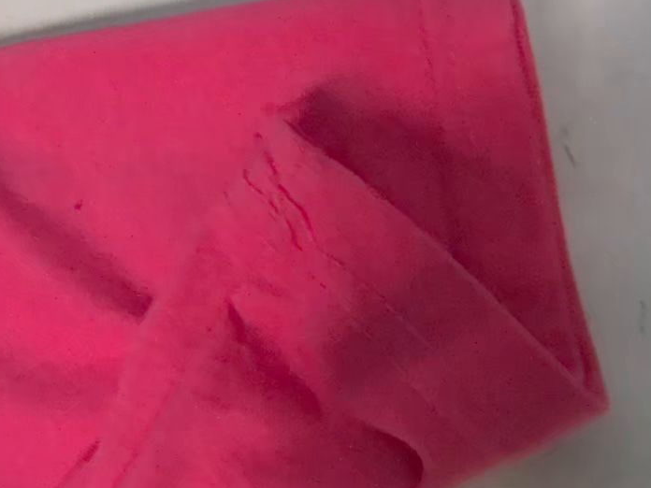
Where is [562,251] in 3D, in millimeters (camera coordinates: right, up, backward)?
(48, -1, -129)

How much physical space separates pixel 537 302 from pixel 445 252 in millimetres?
22

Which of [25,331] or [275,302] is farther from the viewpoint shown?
[25,331]

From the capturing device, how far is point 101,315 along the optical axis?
0.160 meters

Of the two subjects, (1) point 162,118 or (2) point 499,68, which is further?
(1) point 162,118

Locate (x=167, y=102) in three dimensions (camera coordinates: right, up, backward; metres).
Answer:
(-0.040, 0.034, -0.160)

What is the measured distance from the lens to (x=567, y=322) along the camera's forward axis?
0.415 ft

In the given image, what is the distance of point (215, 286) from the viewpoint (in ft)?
0.462

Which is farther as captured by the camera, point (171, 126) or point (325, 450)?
point (171, 126)

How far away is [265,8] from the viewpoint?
0.497ft

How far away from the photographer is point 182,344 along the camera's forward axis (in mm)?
143

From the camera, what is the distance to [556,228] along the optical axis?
0.130m

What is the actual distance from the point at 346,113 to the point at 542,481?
0.083 meters

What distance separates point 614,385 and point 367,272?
0.175 ft

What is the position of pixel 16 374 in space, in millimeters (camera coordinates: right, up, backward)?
(-84, -33, -171)

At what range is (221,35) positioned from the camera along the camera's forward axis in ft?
0.509

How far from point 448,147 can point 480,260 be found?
0.077ft

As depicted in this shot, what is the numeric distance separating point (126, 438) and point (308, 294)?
57 millimetres

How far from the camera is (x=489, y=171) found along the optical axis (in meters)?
0.131

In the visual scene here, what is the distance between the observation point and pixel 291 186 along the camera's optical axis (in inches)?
5.31

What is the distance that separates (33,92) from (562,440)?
0.158 meters
